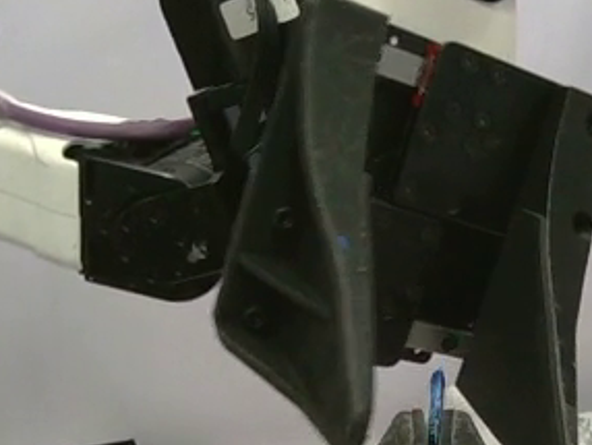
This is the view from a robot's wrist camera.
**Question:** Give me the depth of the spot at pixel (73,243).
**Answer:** Around 364 millimetres.

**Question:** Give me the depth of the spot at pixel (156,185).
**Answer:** Around 339 millimetres.

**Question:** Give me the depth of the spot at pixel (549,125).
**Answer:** Around 241 millimetres.

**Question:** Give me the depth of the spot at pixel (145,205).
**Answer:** Around 343 millimetres.

